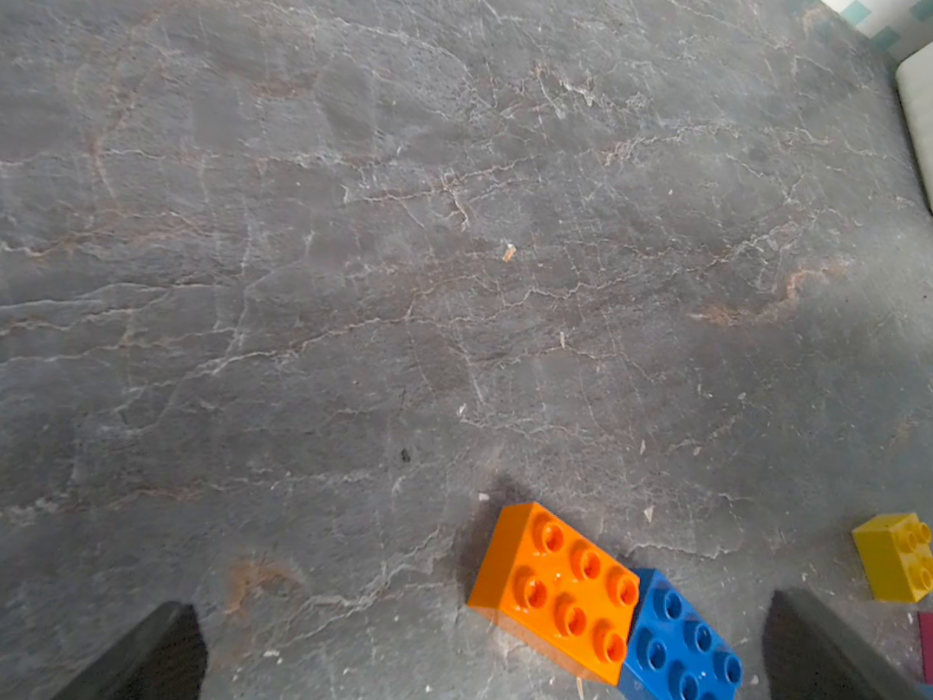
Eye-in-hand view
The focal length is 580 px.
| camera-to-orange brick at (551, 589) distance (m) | 0.18 |
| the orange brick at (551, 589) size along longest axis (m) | 0.05 |
